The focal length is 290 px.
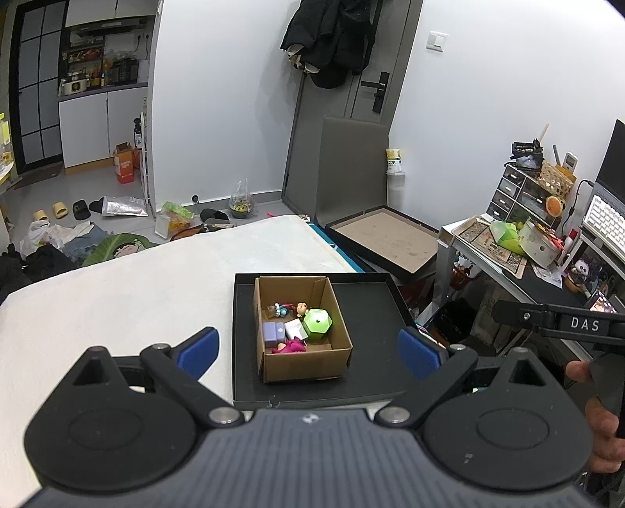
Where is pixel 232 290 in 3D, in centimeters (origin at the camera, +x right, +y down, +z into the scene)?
(-18.7, 7.5, 69.7)

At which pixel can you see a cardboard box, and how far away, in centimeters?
(304, 363), 47.6 centimeters

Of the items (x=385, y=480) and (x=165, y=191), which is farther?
(x=165, y=191)

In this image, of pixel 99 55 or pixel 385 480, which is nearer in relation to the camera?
pixel 385 480

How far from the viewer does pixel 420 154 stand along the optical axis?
1.12 meters

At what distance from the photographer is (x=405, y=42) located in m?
0.97

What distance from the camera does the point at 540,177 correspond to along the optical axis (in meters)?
0.62

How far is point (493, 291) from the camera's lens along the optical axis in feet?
2.75

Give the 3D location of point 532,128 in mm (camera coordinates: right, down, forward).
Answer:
(739, -435, 676)

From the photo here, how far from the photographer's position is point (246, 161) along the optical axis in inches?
69.94

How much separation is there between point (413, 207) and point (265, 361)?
1.02 meters

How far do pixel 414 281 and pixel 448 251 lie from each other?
20.9 centimetres

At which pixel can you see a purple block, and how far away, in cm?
(273, 332), 55.4 cm

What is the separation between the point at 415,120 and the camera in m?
1.09

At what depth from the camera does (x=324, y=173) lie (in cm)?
105.8

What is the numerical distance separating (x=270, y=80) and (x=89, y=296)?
1.53 meters

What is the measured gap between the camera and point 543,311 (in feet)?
0.49

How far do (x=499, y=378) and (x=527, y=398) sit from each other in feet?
0.04

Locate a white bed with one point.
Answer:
(136,281)

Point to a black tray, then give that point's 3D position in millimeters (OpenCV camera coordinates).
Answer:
[371,304], at (160, 114, 725)

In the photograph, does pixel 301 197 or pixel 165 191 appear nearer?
pixel 165 191
